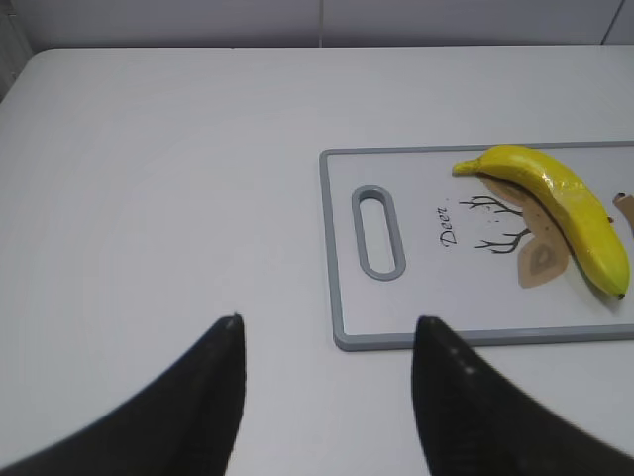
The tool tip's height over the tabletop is 237 mm.
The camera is 349 mm above the tabletop.
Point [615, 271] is 34 mm above the tabletop.
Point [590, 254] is 30 mm above the tabletop.
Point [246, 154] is 0 mm above the tabletop.
